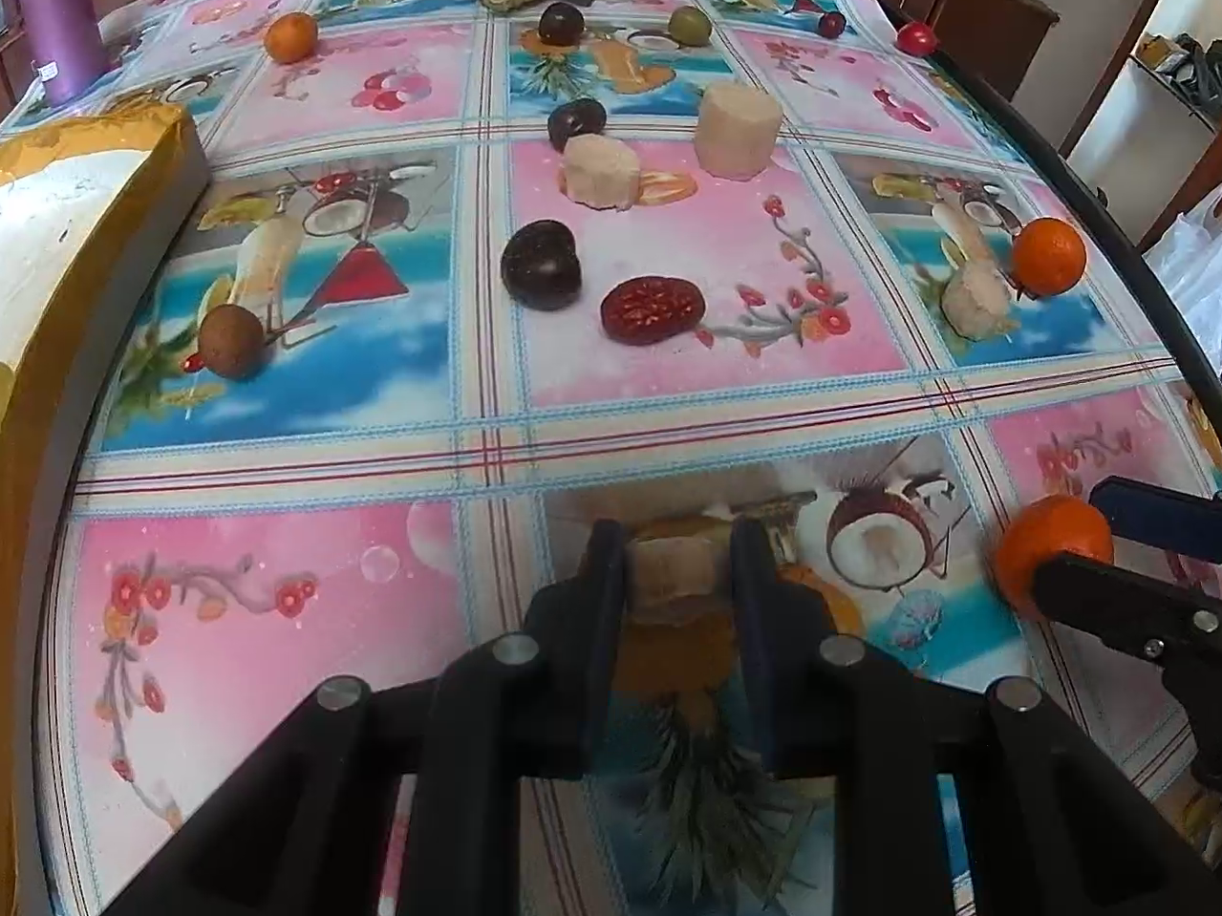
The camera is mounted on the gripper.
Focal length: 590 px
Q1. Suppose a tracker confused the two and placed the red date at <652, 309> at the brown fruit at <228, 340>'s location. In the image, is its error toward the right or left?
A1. Left.

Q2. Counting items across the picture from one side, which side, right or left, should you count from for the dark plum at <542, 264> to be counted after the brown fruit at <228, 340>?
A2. Left.

